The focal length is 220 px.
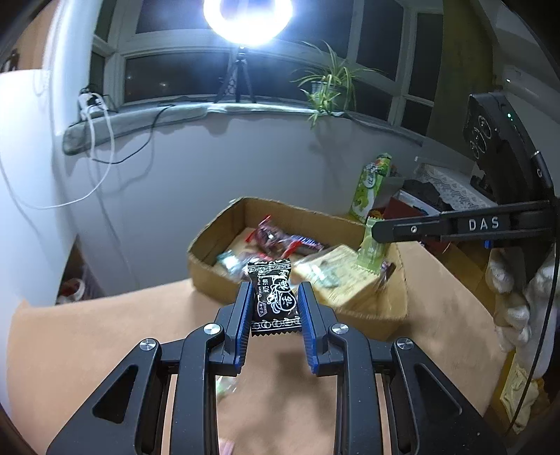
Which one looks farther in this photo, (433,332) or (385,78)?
(385,78)

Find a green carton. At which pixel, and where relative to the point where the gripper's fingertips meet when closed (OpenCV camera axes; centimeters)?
(371,186), offset (40.5, -23.3, 70.7)

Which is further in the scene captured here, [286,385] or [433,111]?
[433,111]

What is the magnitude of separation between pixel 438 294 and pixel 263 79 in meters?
1.41

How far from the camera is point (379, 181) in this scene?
794 millimetres

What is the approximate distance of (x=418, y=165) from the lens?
1.01 metres

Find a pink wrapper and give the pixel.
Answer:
(228, 448)

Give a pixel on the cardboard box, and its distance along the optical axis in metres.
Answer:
[223, 280], 0.213 metres

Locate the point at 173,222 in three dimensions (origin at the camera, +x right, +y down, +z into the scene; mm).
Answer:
(-324, -32, 623)

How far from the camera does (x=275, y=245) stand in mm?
306

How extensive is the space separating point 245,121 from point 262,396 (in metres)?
0.61

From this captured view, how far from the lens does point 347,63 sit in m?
1.20

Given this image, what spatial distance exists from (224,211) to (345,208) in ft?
2.51

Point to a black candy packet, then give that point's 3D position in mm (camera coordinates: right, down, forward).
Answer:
(275, 298), at (0, 36, 116)

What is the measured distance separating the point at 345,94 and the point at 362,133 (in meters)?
0.21

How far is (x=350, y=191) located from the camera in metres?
0.91

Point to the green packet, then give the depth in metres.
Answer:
(371, 250), 0.173 metres

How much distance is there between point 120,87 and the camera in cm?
74.8

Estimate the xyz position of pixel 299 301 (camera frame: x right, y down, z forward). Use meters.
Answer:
(0.012, 0.037, 0.110)

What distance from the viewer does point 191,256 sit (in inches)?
8.83

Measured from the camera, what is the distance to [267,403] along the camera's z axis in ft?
0.53

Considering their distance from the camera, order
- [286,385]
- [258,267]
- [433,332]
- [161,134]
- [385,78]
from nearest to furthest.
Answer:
[258,267] → [286,385] → [433,332] → [161,134] → [385,78]
